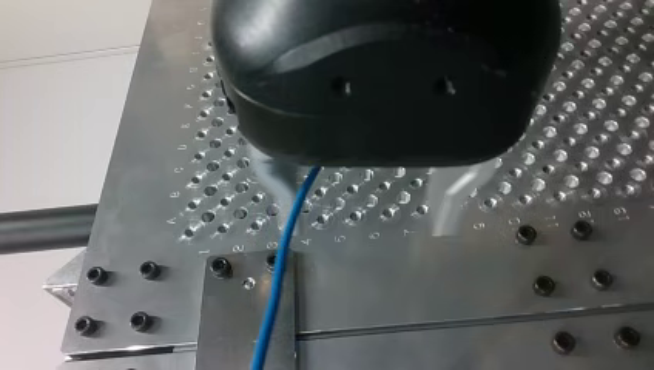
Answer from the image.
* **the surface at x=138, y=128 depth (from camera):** 337 millimeters.
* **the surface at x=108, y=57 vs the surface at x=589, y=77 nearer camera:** The surface at x=589, y=77.
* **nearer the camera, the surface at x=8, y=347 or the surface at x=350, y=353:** The surface at x=350, y=353.
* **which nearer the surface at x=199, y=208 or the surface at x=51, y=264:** The surface at x=199, y=208.
